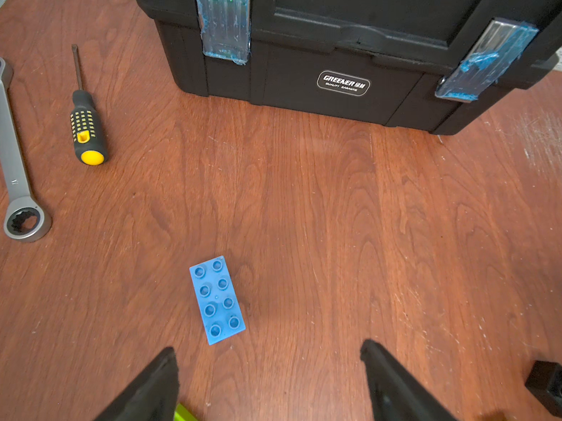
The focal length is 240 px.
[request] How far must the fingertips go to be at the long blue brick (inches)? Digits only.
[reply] 4.8
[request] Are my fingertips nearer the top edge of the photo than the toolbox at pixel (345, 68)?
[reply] no
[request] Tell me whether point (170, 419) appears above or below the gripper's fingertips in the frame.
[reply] below
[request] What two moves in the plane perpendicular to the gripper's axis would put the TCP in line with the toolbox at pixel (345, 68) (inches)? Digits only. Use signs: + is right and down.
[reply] [2.8, -3.9]
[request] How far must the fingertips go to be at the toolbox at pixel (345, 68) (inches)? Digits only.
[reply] 9.9
